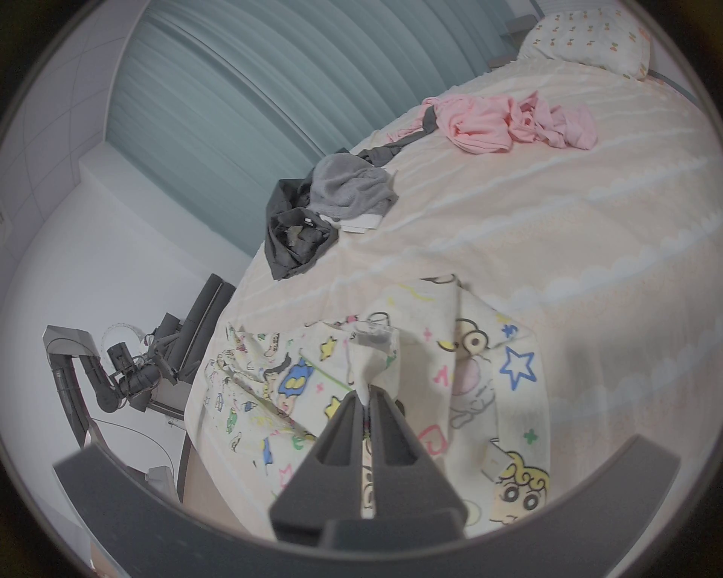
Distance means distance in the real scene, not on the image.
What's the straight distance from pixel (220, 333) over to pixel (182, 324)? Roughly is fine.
1.7 m
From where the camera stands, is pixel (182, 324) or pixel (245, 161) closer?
pixel (245, 161)
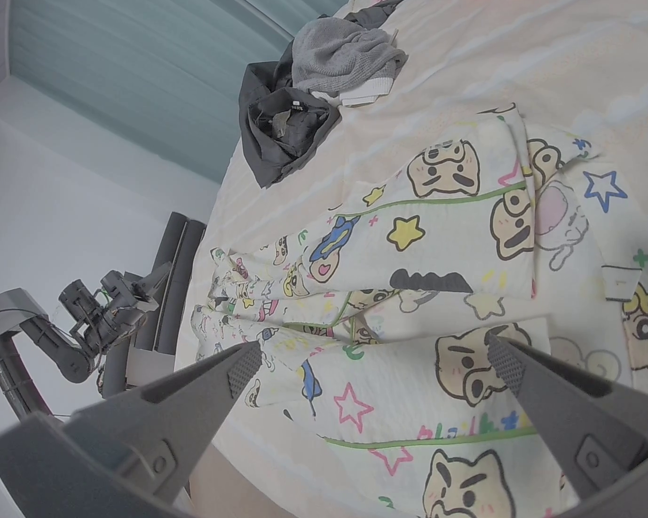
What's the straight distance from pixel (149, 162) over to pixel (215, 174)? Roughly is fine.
0.7 m
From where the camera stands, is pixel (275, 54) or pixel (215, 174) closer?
pixel (275, 54)
